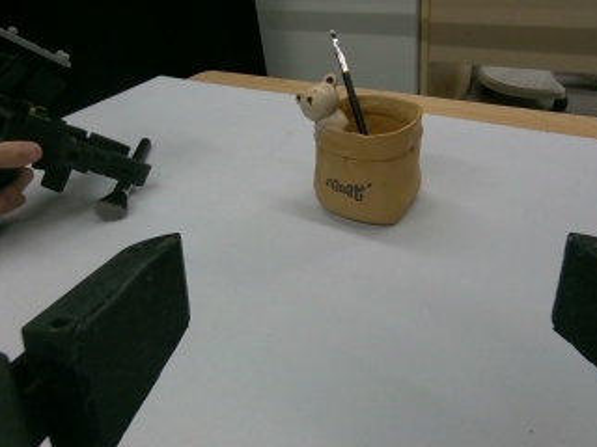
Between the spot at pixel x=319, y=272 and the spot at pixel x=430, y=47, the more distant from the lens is the spot at pixel x=430, y=47.
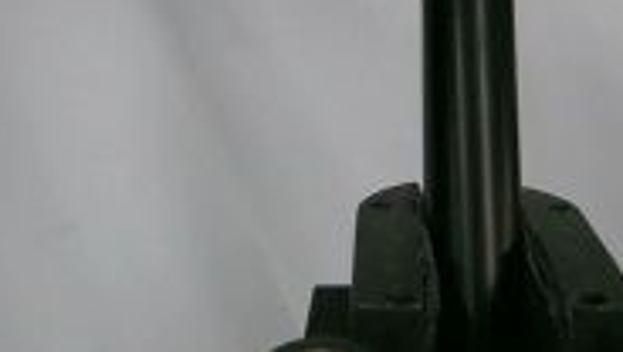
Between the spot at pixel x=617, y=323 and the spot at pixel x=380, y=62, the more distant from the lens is the spot at pixel x=380, y=62.
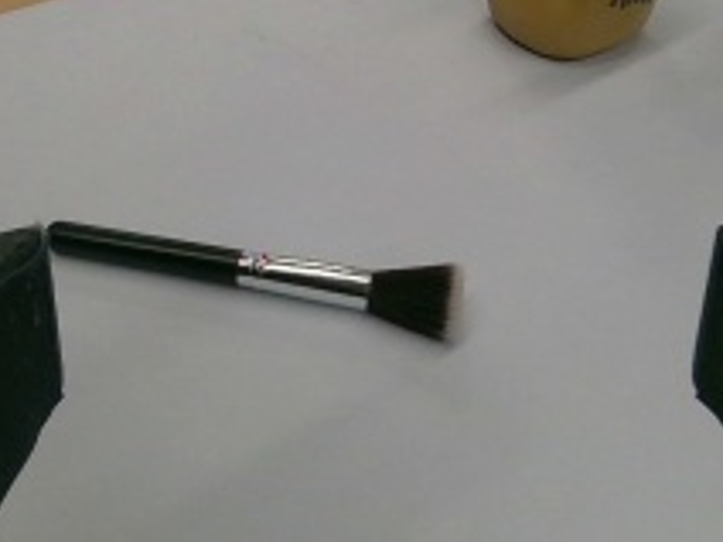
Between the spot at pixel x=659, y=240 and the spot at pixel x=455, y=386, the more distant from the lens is the spot at pixel x=659, y=240.
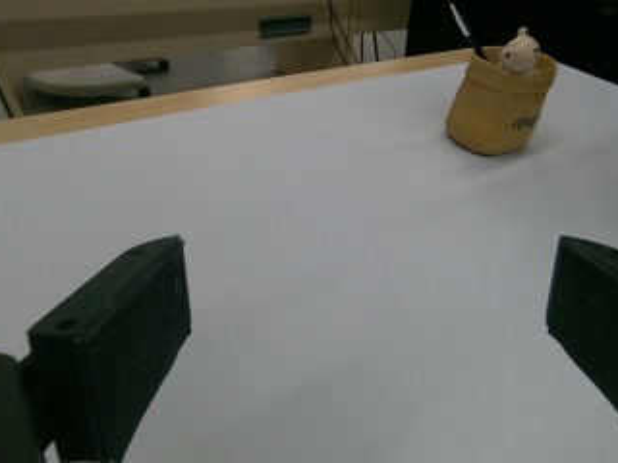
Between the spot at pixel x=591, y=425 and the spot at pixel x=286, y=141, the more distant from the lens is the spot at pixel x=286, y=141.
